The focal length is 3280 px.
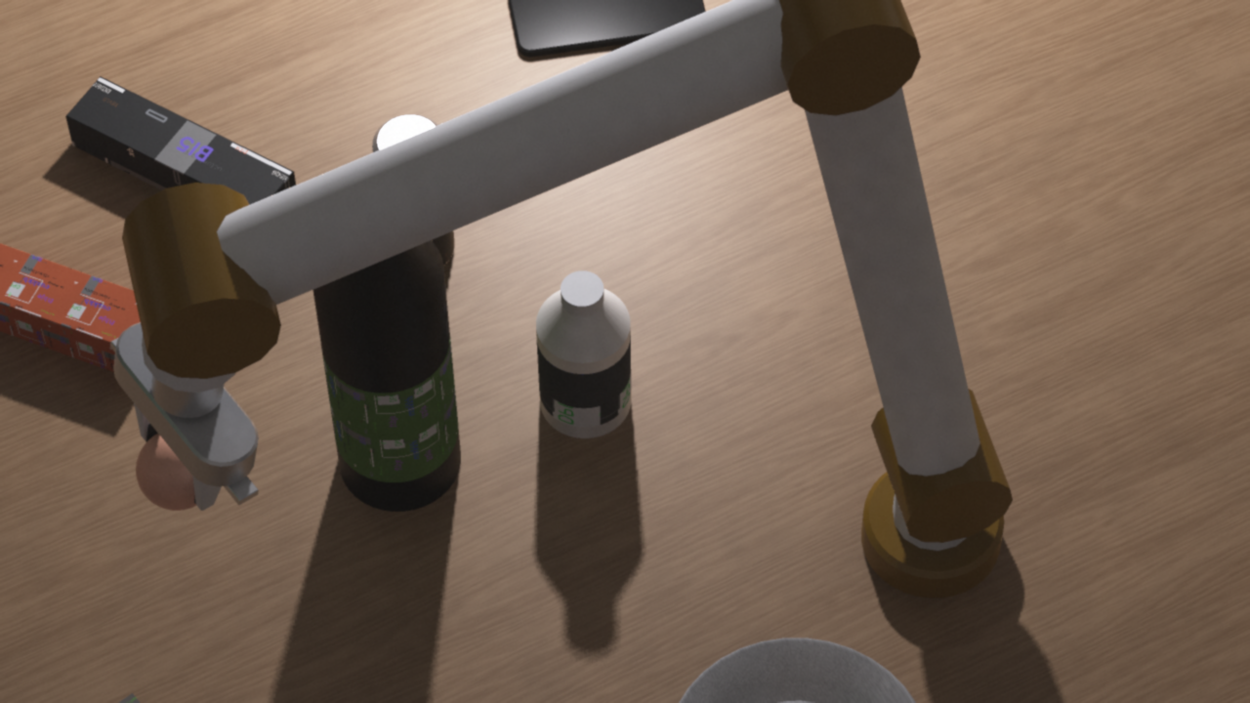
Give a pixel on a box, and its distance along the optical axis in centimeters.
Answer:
[167, 145], 247.5 centimeters

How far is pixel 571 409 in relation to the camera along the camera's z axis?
2343mm

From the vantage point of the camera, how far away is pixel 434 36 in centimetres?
258.1

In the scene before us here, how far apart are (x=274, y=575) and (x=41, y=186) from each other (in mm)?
396

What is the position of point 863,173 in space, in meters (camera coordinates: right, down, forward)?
(0.137, -0.102, 1.883)

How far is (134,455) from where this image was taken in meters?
2.37

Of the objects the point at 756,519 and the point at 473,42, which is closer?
the point at 756,519

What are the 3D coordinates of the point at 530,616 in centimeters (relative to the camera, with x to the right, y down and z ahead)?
(-6.6, 18.5, 229.1)

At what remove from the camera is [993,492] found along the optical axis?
2204 mm

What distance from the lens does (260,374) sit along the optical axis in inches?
94.69

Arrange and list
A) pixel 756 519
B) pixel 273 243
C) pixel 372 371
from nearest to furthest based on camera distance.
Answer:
1. pixel 273 243
2. pixel 372 371
3. pixel 756 519

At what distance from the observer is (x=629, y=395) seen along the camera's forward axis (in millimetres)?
2370

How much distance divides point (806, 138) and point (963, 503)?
423 millimetres

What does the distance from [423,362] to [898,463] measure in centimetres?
32.7

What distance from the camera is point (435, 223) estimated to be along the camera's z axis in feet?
5.93

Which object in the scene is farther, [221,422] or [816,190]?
[816,190]

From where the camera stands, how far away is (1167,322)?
2425mm

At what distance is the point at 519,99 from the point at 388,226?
0.329 ft
